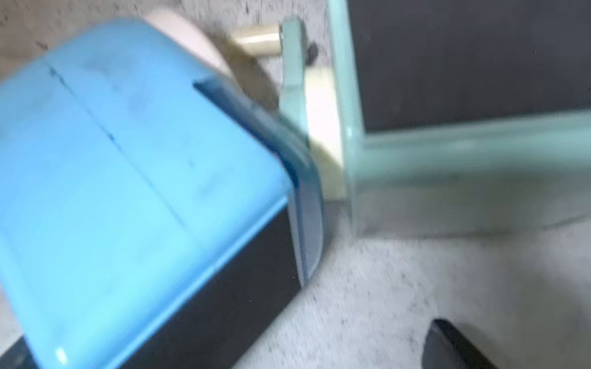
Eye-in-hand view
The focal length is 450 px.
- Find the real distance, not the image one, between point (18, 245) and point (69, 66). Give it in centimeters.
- 4.1 cm.
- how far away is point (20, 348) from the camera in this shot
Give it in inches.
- 3.4 in.
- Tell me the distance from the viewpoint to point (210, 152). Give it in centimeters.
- 7.8 cm.
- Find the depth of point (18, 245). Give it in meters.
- 0.076 m.
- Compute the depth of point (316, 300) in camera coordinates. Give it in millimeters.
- 114 mm.
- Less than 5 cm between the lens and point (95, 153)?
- No.
